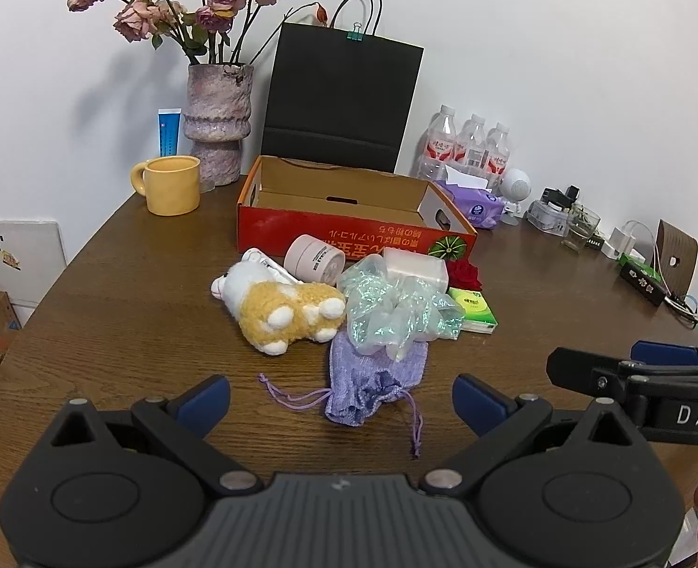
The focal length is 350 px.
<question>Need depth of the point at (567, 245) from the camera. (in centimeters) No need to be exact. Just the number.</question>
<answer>76</answer>
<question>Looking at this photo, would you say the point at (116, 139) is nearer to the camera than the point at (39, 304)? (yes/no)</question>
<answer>No</answer>
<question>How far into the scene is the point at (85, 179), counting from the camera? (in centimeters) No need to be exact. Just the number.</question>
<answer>66</answer>
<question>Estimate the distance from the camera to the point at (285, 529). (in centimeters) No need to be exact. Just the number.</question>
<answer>5</answer>
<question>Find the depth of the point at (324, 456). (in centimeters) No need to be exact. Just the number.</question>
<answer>24</answer>
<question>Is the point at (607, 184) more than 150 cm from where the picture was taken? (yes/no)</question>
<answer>No</answer>
